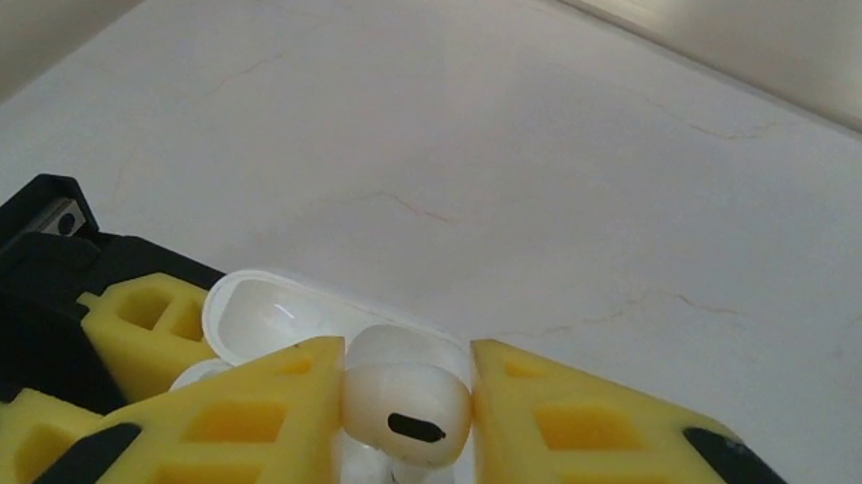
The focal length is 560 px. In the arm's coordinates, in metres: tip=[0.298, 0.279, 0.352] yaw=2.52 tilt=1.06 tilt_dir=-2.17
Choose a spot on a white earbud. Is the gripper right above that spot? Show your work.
White earbud: at (400, 408)
Going straight down, the gripper lands at: (409, 365)
Offset right in the picture ≈ -0.001 m
Offset up in the picture ≈ -0.008 m
Picture right, in the arm's axes = (cos(yaw), sin(yaw)) = (cos(2.52), sin(2.52)) = (-0.813, 0.582)
Picture up, in the arm's axes = (-sin(yaw), cos(yaw)) = (-0.582, -0.813)
Move = offset right × picture right + offset up × picture up = -0.001 × (-0.813, 0.582) + (-0.008) × (-0.582, -0.813) = (0.005, 0.006) m
New position = tip + move = (0.298, 0.279) + (0.005, 0.006) = (0.303, 0.285) m
Length of the move = √(0.005² + 0.006²) = 0.008 m
Lined up (within 0.02 m)? 0.008 < 0.02, so yes
